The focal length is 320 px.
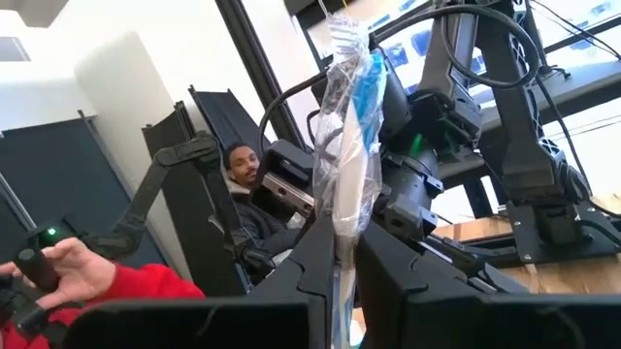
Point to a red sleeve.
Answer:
(147, 282)

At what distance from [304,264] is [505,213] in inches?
27.22

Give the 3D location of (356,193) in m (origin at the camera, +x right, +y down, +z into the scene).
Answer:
(0.012, 0.006, 0.092)

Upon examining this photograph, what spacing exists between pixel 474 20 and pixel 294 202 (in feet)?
1.020

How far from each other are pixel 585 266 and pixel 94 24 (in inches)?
90.23

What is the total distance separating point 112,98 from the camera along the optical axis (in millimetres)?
1790

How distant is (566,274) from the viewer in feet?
1.460

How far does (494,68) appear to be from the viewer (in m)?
0.425

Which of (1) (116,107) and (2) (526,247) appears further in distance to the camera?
(1) (116,107)

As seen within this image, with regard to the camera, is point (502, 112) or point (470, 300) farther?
point (502, 112)

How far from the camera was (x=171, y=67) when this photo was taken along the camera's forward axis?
166.6 centimetres

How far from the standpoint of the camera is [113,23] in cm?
170.8

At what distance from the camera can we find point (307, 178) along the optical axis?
0.212m

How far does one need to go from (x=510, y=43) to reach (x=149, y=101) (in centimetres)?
178.8

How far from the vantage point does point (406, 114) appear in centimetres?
26.3

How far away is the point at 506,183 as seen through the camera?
470mm

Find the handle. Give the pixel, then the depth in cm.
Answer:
[340,228], 9.3 cm

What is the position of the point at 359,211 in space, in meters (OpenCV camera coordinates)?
(0.013, 0.011, 0.092)

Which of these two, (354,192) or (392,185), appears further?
(392,185)
